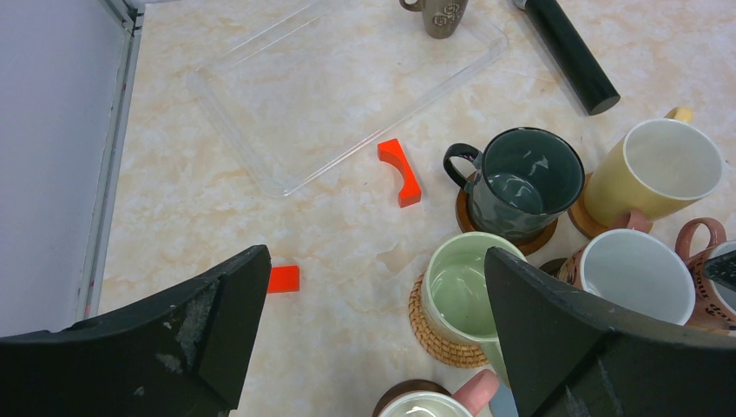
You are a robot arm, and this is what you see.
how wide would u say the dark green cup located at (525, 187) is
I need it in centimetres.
10.7 cm.
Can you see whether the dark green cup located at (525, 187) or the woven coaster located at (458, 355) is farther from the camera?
The dark green cup.
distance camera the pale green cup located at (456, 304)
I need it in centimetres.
37.3 cm.
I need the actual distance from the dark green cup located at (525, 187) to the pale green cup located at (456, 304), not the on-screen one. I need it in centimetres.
15.2 cm.
